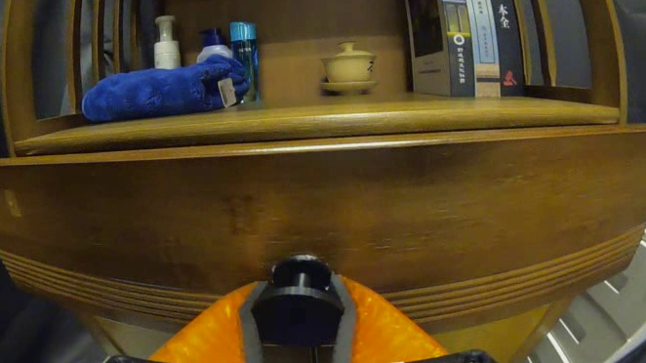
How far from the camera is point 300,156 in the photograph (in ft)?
0.565

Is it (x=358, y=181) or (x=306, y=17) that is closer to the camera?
(x=358, y=181)

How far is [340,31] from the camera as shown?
1.700 feet

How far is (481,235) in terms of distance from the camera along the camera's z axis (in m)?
0.194

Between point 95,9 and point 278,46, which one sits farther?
point 278,46

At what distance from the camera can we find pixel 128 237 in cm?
18.9

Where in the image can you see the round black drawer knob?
(301, 302)

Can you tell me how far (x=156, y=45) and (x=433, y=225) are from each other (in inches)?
22.34

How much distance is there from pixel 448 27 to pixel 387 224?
0.280 meters

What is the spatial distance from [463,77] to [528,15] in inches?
5.48

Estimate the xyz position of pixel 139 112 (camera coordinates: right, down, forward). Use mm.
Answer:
(-211, -88, 317)

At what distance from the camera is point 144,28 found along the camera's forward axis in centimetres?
45.2

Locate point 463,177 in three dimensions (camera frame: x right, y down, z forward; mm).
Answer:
(83, -2, 177)

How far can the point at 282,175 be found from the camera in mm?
176

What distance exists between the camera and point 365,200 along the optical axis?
7.10 inches

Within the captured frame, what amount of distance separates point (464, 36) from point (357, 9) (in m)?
0.275

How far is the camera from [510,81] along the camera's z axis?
0.324 m

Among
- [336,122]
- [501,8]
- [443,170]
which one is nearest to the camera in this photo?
[443,170]
